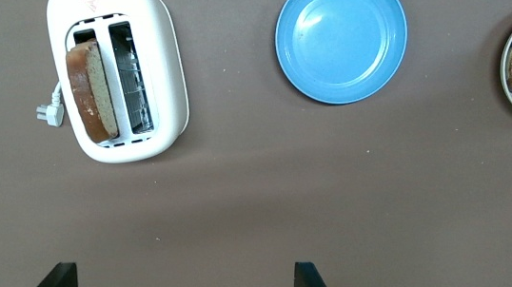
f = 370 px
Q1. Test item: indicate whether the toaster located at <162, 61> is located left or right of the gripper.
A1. Left

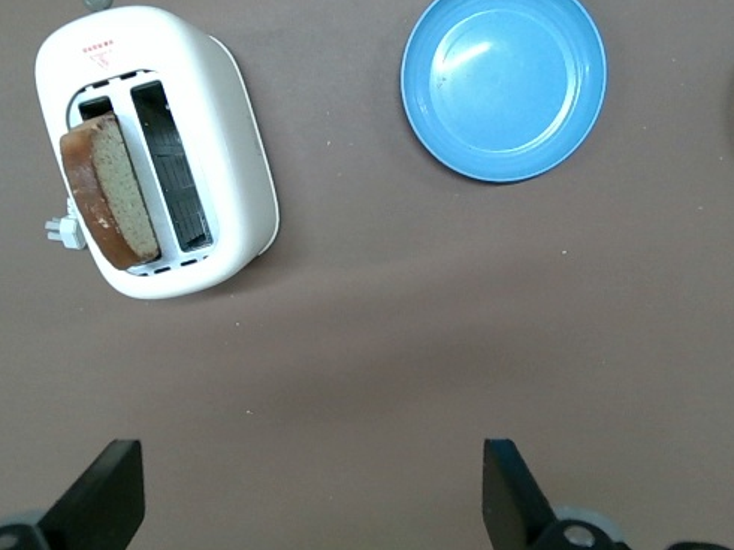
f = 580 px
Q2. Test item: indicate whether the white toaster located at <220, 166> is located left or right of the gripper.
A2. Left

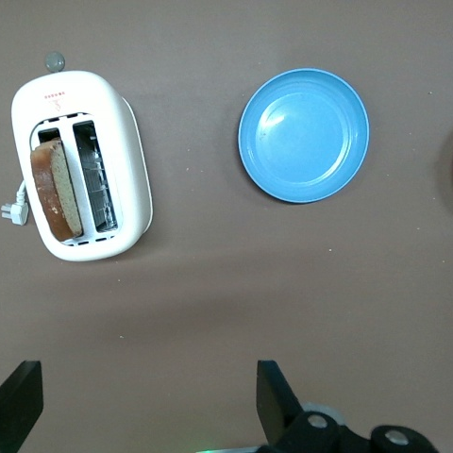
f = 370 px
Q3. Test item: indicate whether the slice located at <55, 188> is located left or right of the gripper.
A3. Left

